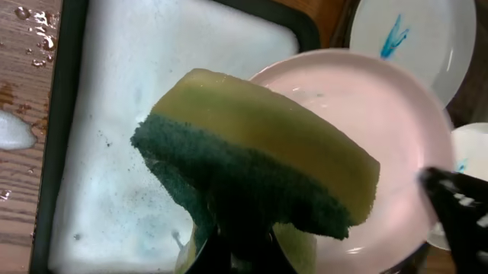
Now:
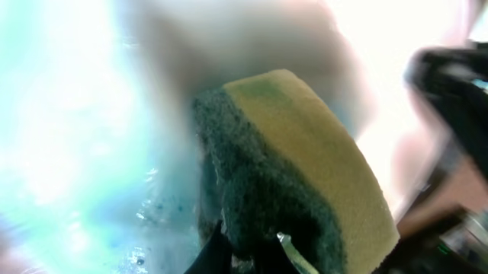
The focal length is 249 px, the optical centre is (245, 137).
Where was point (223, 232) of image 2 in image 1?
on the gripper
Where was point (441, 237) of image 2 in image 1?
out of view
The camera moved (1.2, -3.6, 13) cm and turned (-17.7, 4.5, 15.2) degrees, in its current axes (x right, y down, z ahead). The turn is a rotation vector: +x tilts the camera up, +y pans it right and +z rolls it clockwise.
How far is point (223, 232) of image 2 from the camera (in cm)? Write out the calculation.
In image 1: it moves with the camera, so can't triangulate
Estimated depth: about 7.6 cm
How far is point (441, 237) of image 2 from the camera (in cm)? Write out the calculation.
In image 1: out of view, so can't triangulate
Estimated depth: about 35.7 cm
